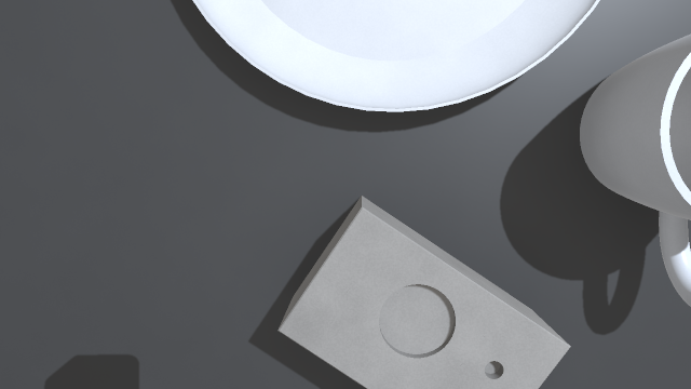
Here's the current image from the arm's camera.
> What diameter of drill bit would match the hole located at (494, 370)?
0.3 inches
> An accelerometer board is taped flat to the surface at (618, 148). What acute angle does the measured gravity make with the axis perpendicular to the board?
87°
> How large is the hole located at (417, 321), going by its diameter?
1.2 inches
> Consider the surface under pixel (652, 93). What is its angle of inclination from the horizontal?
89°
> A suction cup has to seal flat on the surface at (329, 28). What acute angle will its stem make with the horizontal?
90°
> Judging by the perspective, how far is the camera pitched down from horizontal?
84°
